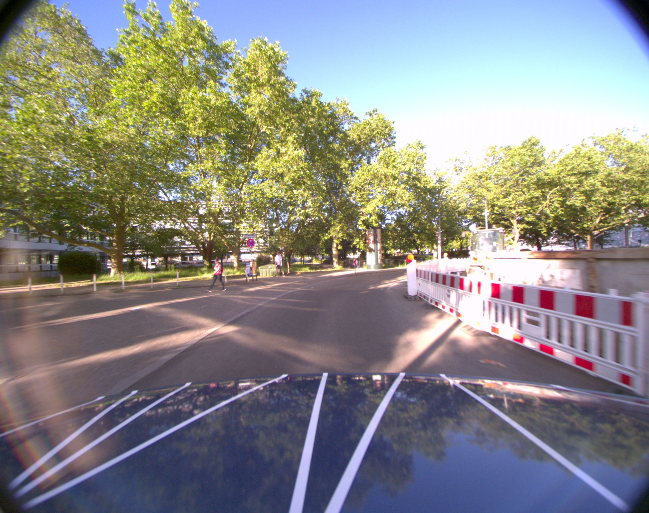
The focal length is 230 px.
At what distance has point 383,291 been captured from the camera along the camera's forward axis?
1033 cm

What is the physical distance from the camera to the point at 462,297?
15.3 feet

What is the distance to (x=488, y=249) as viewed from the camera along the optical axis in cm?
1028

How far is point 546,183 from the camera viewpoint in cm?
2493

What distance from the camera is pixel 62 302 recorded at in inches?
394

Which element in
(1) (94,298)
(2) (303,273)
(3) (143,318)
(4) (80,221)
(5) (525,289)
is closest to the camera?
(5) (525,289)

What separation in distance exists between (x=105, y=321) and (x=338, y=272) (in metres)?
15.6

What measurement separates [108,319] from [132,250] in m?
49.4

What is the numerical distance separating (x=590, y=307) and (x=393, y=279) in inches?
458

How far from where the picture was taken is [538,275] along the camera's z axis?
4033 mm

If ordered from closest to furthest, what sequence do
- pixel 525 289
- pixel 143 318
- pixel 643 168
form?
pixel 525 289 < pixel 143 318 < pixel 643 168

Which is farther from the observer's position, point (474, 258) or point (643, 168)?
point (643, 168)

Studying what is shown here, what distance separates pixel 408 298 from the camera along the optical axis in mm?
7777

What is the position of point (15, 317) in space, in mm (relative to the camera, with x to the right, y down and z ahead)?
(-10051, 1900, 7380)

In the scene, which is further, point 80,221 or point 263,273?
point 80,221

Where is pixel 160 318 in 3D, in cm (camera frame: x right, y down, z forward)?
(-477, 172, 660)

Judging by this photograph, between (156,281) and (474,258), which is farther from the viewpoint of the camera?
(156,281)

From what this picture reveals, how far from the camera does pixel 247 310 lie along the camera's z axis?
282 inches

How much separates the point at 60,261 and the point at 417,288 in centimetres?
4174

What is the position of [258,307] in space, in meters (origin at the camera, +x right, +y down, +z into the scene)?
(-2.27, 1.61, 7.65)

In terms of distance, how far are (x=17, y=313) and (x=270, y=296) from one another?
8605 mm

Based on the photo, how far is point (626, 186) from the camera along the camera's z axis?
104 feet

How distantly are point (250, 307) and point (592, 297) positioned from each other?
771 cm
